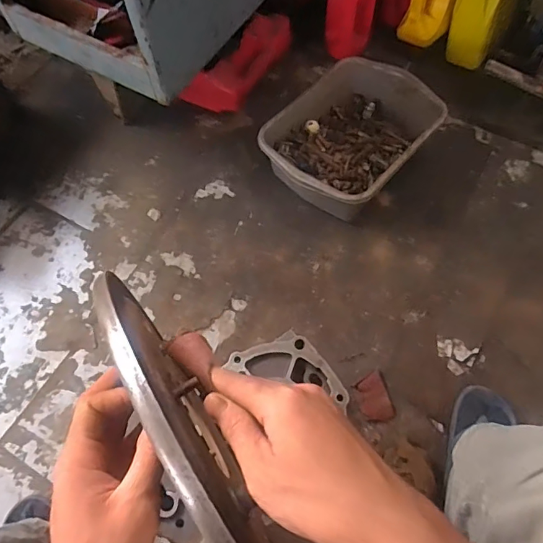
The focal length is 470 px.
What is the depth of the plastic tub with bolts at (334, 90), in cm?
97.2
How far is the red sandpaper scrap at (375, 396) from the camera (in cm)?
80.9
